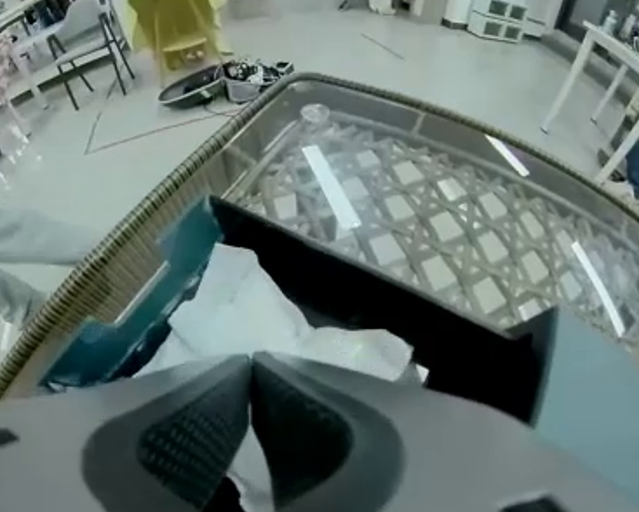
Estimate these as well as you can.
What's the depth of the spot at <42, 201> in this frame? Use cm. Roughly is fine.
90 cm.
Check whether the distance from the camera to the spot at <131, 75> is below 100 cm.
No.
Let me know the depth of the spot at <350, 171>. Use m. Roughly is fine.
0.23 m.
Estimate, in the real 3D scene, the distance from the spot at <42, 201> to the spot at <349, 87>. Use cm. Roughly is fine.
163 cm.
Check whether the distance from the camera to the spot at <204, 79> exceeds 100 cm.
Yes.
